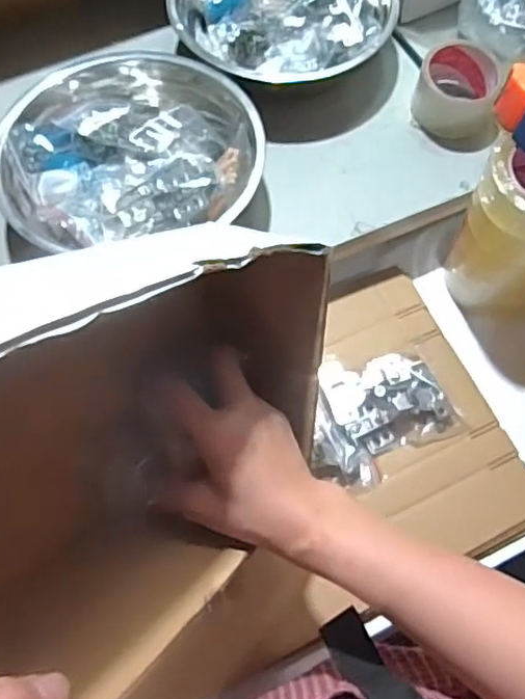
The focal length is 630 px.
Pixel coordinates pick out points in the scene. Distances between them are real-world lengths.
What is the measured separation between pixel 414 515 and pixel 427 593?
0.783 ft

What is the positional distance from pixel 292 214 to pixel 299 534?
35.7cm

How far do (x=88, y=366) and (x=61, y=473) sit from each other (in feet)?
0.225

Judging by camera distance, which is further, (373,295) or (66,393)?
(373,295)

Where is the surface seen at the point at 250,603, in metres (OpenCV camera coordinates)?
(-0.009, 0.229, 0.586)

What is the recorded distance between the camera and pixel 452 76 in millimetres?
719

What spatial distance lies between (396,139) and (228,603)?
20.28 inches

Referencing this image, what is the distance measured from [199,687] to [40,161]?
1.664 feet

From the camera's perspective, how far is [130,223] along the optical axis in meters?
0.600

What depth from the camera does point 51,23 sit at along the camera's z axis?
78.7 cm

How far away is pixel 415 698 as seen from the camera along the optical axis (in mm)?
374

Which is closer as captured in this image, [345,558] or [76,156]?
[345,558]

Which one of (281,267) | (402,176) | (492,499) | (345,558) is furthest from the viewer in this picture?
(402,176)

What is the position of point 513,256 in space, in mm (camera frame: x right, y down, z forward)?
(247, -93, 603)

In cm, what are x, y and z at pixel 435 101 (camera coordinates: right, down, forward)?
(18.8, -27.0, 66.3)

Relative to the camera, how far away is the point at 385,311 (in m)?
0.691

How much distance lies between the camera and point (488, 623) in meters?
0.368

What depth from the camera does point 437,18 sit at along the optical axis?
759mm

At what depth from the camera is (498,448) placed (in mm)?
635

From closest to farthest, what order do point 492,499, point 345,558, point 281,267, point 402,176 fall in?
point 345,558 < point 281,267 < point 492,499 < point 402,176

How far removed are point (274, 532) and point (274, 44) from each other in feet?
1.754

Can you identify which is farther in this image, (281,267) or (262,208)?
(262,208)

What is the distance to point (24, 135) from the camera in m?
0.627
